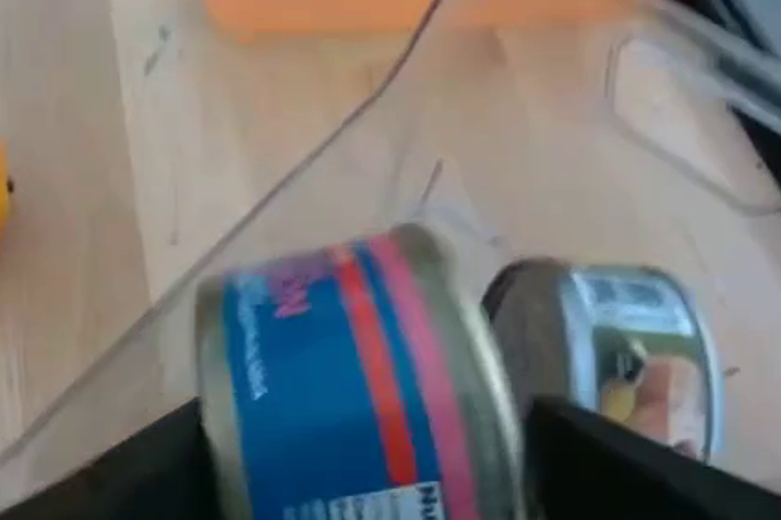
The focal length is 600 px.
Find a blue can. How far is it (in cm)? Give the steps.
Location: (359, 432)
Edges: (217, 479), (520, 421)
Size in pixels = sqrt((520 - 217)**2 + (479 - 421)**2) = 309 px
True size ~ 4.4 cm
Distance from the camera = focal length * true size / size in pixels = 600 * 4.4 / 309 = 8.5 cm
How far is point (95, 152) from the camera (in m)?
0.25
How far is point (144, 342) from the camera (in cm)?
21.5
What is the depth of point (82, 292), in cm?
22.0
